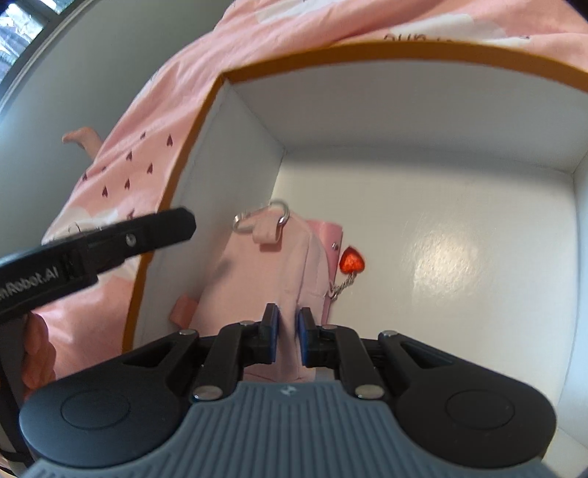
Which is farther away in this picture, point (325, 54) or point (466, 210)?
point (466, 210)
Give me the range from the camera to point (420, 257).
19.5 cm
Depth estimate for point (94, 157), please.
46.8 cm
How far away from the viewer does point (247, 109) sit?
21.3 cm
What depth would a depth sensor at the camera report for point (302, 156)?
26.4 cm
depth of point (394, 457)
3.5 cm
